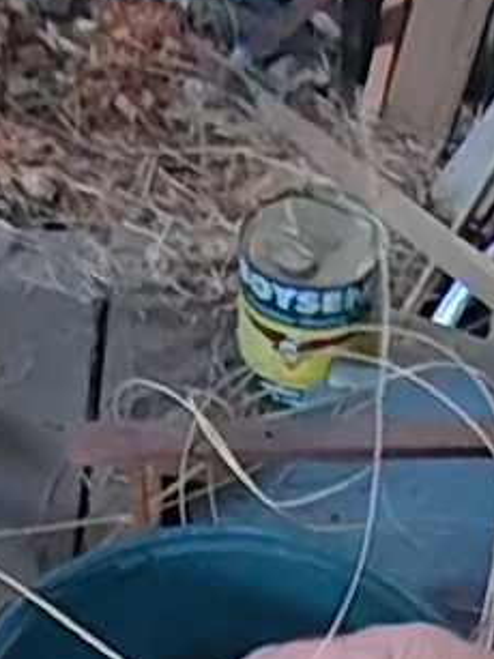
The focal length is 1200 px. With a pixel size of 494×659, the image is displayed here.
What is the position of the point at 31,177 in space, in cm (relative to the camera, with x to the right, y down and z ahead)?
(-36.3, -25.4, 208.6)

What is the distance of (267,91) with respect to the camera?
7.581 feet

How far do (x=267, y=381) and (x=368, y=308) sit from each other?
0.492 ft

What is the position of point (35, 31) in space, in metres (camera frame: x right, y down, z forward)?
(-0.432, -0.609, 2.562)

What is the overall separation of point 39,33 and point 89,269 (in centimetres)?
108.7

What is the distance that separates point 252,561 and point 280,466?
17.0cm

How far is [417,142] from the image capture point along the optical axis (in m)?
2.096

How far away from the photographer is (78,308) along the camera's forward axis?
1.561 metres

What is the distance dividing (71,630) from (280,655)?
36.8 cm

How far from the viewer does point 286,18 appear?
2.576 metres

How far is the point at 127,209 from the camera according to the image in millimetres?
1972

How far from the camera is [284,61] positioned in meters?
2.417

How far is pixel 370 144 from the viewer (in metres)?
2.007

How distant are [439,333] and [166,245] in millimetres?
403

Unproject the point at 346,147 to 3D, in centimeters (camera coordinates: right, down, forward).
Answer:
(16.7, -30.0, 201.5)

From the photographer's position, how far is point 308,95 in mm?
2303

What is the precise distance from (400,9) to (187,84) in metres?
0.433

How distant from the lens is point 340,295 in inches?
49.99
